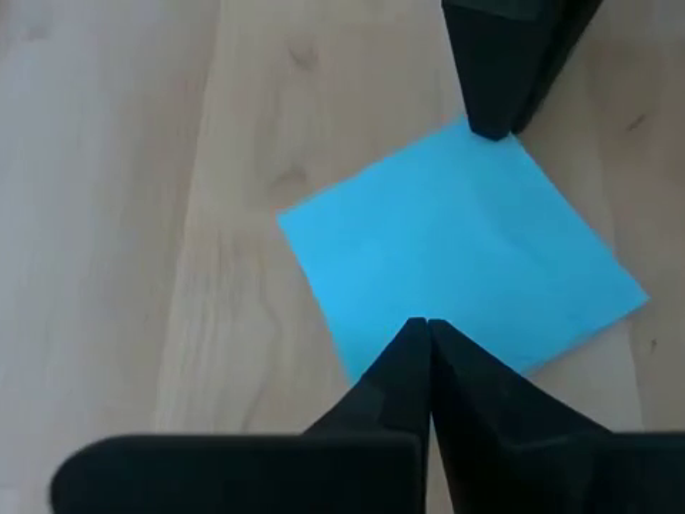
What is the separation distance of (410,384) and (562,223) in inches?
2.97

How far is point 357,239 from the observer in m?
0.14

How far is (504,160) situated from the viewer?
131 millimetres

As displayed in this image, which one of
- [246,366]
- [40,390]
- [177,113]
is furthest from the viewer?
[177,113]

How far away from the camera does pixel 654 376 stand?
0.10m

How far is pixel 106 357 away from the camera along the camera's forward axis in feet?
0.53

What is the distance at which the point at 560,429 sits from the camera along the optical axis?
5.6 centimetres

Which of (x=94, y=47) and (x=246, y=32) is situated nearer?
(x=246, y=32)

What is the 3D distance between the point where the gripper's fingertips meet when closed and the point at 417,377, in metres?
0.04

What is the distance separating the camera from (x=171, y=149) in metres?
0.18

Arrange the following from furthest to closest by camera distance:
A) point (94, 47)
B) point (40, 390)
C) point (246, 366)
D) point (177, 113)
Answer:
point (94, 47) → point (177, 113) → point (40, 390) → point (246, 366)

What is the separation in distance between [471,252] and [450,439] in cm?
5.9

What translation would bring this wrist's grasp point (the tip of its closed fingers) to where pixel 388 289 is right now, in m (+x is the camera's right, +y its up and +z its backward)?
(-0.007, 0.011, -0.024)

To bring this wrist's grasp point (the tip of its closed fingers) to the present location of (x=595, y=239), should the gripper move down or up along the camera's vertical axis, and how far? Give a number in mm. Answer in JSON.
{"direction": "up", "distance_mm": 25}

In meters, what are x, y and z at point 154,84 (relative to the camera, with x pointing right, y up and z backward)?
(-0.077, 0.071, -0.199)

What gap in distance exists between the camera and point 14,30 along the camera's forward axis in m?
0.25

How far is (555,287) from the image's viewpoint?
11.7 centimetres

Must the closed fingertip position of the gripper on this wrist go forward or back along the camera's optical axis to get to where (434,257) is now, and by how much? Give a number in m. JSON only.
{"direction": "forward", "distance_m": 0.022}

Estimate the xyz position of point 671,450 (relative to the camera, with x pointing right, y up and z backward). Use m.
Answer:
(0.025, -0.015, -0.033)

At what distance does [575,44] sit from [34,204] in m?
0.21

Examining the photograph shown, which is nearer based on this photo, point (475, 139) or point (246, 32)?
point (475, 139)

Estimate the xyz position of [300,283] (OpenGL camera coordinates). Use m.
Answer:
(-0.013, -0.008, -0.146)

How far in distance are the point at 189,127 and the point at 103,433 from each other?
0.11 metres

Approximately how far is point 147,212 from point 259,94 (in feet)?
0.20

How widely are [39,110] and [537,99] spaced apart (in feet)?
0.69

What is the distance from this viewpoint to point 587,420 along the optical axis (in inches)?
2.33

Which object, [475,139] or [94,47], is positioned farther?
[94,47]
